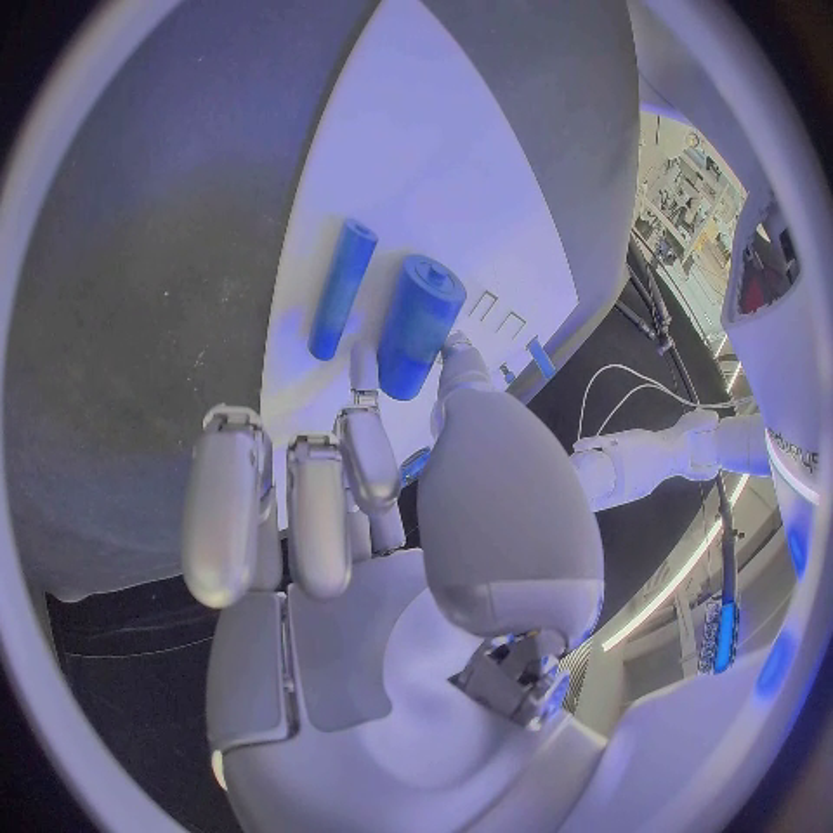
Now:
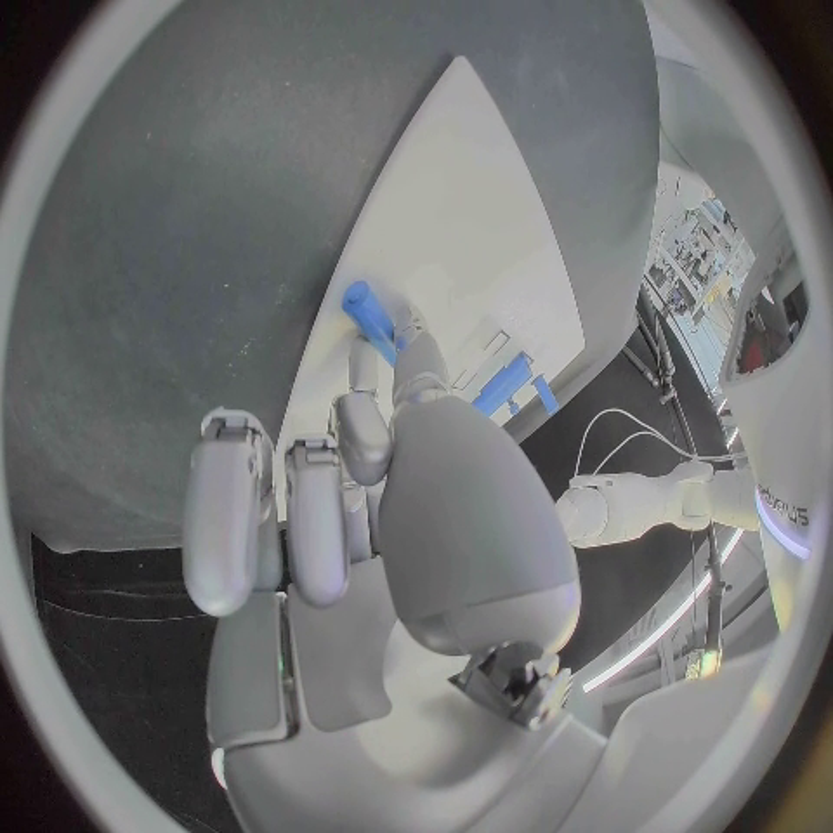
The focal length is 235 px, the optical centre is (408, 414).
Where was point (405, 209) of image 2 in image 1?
[353, 161]
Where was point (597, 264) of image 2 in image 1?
[585, 211]
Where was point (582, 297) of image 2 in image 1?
[572, 249]
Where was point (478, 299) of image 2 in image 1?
[456, 259]
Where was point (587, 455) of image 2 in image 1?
[589, 416]
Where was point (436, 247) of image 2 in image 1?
[398, 202]
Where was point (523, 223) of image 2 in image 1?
[498, 165]
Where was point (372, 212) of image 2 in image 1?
[313, 172]
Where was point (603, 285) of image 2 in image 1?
[592, 234]
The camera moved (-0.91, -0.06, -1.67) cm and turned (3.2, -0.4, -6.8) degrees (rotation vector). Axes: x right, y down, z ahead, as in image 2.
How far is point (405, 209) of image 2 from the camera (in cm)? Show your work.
Same point in image 1: (353, 161)
Lens distortion: too large to triangulate
Estimated depth ≈ 8.3 cm
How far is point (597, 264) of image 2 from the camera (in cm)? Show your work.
Same point in image 1: (585, 211)
Lens distortion: too large to triangulate
Estimated depth ≈ 17.1 cm
